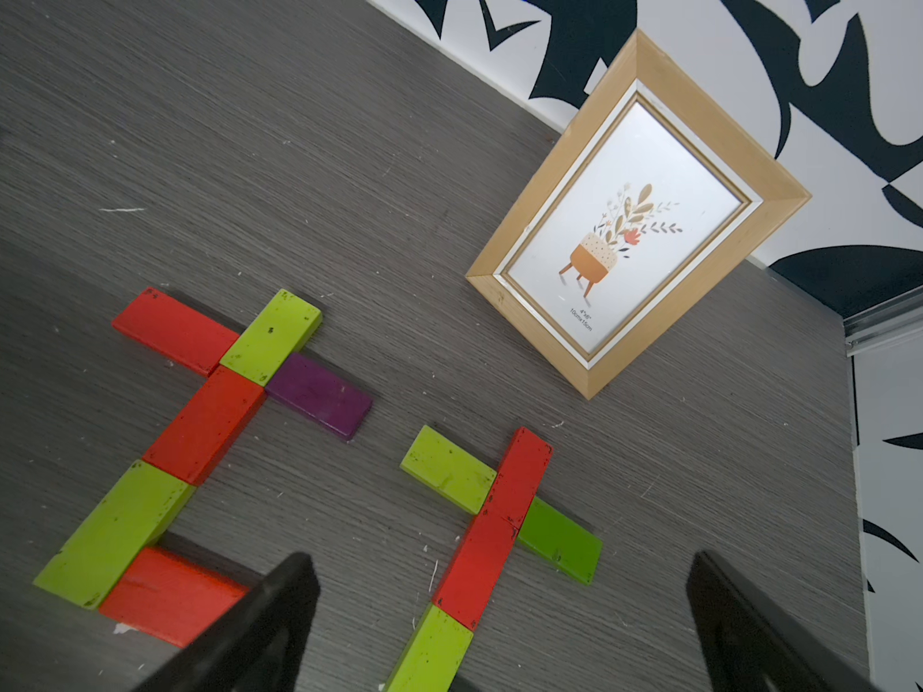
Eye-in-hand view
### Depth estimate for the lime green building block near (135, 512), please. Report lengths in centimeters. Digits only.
20

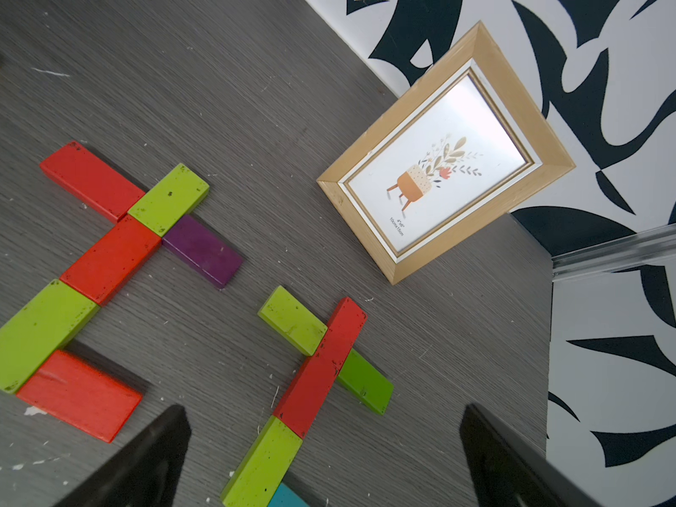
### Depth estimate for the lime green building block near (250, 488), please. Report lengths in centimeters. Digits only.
20

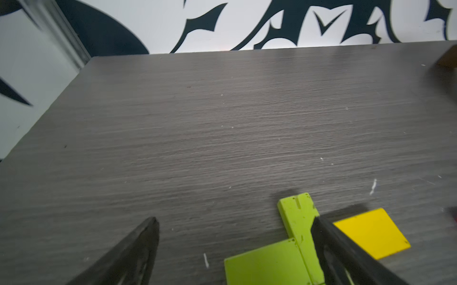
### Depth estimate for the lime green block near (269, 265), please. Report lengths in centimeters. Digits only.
12

